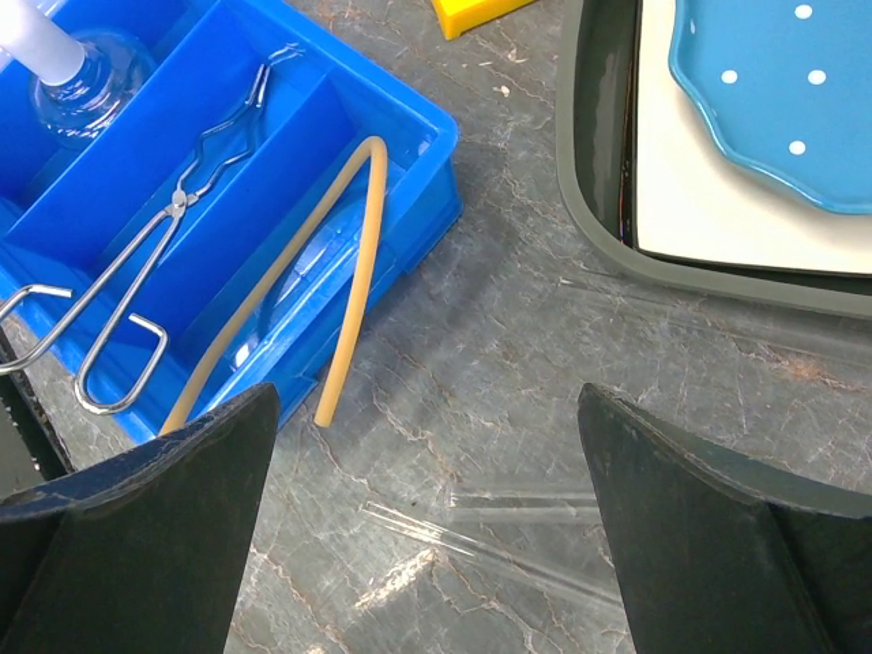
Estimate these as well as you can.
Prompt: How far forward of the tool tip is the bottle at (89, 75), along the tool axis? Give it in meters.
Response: Approx. 0.215 m.

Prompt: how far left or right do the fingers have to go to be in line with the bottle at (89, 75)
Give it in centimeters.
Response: For the bottle at (89, 75): 18.6 cm left.

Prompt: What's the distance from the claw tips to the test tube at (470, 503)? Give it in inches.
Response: 6.2 in away.

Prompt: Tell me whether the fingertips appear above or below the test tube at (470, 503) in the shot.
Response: In the shot, the fingertips are above the test tube at (470, 503).

